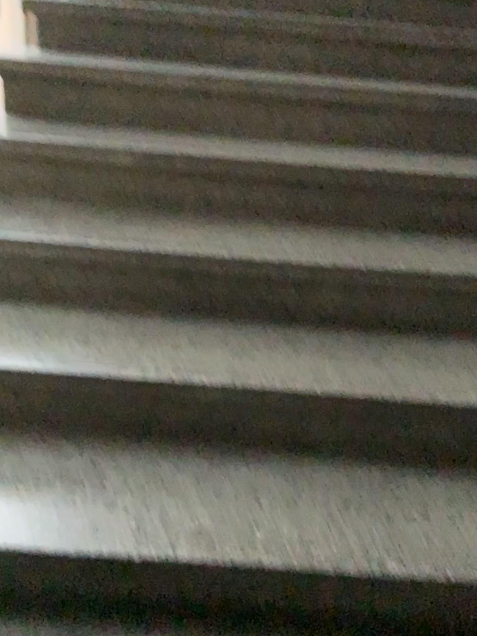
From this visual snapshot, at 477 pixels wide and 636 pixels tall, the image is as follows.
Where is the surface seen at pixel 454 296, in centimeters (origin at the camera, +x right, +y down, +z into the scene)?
(50, -5, 156)

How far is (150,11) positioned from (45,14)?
0.34 metres

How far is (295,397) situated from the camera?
133 cm

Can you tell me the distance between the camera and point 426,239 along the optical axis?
5.81 feet

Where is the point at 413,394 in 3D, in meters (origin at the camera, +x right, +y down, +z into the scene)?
(0.34, 0.15, 1.32)

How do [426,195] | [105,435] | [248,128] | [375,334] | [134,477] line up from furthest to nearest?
[248,128], [426,195], [375,334], [105,435], [134,477]

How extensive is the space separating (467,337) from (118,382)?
31.9 inches

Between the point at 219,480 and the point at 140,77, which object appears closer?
the point at 219,480

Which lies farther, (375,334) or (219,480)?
(375,334)

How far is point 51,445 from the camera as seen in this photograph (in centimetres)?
133

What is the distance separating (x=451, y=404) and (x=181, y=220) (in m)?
0.81

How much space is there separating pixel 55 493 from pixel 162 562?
0.77 ft

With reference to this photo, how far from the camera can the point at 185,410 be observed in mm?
1372

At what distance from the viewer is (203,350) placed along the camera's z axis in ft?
4.64

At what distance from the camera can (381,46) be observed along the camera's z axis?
7.26 feet

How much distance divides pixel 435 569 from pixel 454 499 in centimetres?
19

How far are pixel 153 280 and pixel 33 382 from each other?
0.38m

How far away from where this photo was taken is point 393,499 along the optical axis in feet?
4.13

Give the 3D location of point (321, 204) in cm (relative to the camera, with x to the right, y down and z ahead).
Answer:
(22, -30, 179)

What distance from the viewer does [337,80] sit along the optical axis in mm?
1976

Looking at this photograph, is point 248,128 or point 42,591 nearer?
point 42,591

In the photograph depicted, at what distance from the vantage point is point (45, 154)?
178 centimetres

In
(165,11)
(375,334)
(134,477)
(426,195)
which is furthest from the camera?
(165,11)
